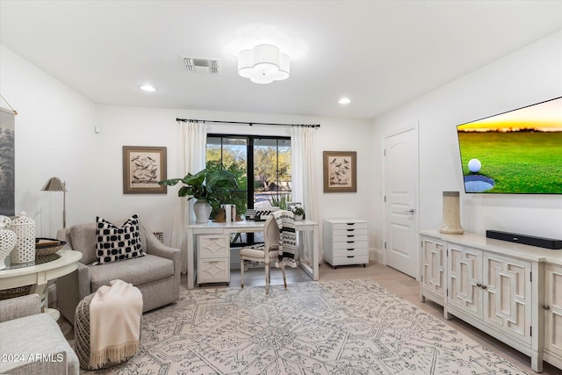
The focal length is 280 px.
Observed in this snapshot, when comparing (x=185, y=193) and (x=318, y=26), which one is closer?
(x=318, y=26)

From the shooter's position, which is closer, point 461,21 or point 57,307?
point 461,21

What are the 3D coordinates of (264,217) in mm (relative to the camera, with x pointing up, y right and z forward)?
(-455, -248, 4195)

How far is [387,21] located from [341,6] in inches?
16.6

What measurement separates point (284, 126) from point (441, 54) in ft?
8.38

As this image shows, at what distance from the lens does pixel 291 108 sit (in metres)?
4.32

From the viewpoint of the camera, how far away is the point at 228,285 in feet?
12.1

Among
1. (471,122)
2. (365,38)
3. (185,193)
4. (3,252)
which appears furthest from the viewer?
(185,193)

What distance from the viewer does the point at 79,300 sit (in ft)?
7.94

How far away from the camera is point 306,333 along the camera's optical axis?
245cm

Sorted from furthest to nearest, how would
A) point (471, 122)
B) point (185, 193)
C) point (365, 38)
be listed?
point (185, 193) → point (471, 122) → point (365, 38)

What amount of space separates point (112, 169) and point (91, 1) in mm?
2806

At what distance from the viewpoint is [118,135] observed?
4.14 m

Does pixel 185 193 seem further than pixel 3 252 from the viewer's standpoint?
Yes

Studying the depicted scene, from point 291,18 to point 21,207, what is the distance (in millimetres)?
2987

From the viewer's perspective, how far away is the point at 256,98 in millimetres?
3850

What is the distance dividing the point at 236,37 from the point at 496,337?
10.6 ft

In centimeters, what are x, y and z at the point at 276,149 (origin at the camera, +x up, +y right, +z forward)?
(66, -8, 483)

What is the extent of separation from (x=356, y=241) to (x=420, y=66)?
2.66m

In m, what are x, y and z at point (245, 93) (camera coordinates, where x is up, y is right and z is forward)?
(1.24, -0.47, 3.63)

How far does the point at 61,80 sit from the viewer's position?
3164 mm

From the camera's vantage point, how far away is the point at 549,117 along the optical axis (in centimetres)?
215

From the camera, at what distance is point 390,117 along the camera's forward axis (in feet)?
14.7
